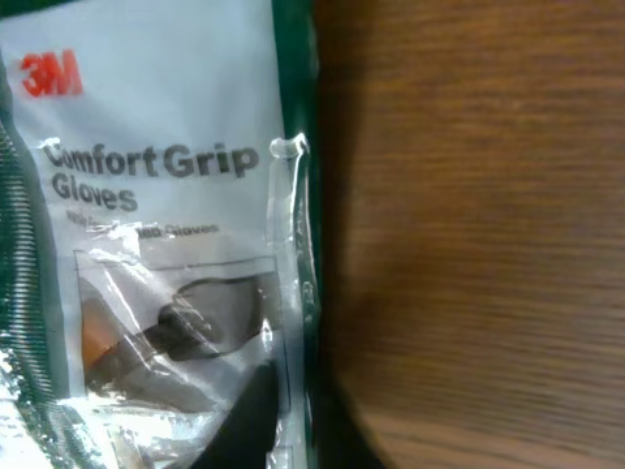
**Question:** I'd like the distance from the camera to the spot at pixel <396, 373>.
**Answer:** about 9.1 cm

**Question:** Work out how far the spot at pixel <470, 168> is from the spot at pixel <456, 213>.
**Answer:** about 0.8 cm

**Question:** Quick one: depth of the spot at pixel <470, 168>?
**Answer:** about 7.2 cm

